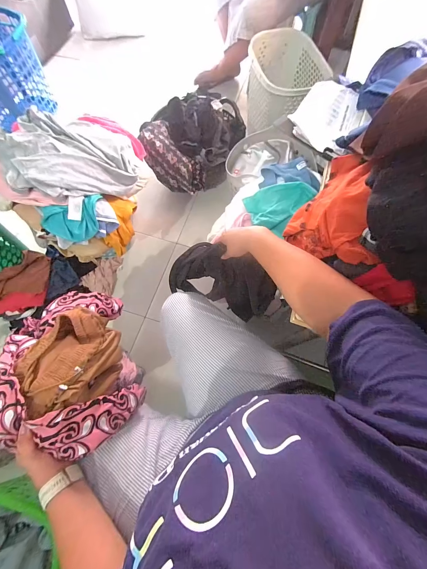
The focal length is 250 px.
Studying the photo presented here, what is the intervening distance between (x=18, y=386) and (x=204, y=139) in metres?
1.042

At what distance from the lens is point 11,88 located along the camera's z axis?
1.302 metres

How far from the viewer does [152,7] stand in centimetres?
187.4

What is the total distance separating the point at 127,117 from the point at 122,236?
1.848 meters

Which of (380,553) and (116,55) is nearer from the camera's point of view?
(380,553)

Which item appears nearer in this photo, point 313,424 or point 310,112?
point 313,424

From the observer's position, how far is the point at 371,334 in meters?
0.291

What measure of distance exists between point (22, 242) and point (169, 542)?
118.2cm

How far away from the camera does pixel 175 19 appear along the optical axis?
1932mm

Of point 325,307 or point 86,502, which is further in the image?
point 86,502

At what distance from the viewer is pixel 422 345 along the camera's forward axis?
25.5 centimetres

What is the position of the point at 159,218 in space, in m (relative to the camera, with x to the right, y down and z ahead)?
(-0.263, -0.322, 1.210)

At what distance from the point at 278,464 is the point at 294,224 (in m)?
0.389

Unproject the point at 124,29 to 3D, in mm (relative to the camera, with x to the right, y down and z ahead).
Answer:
(-678, -1939, 1886)

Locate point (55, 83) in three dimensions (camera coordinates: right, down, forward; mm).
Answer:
(-1117, -1426, 1762)

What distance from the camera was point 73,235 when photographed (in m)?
0.725

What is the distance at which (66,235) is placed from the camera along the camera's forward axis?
2.337 ft

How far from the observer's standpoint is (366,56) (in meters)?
0.652

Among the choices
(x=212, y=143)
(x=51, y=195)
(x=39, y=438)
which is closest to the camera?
(x=39, y=438)

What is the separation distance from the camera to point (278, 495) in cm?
21.1

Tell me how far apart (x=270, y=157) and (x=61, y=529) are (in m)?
1.248

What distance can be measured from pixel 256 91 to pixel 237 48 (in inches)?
8.77

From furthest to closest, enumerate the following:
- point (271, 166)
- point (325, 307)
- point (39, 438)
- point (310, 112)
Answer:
point (271, 166)
point (310, 112)
point (39, 438)
point (325, 307)
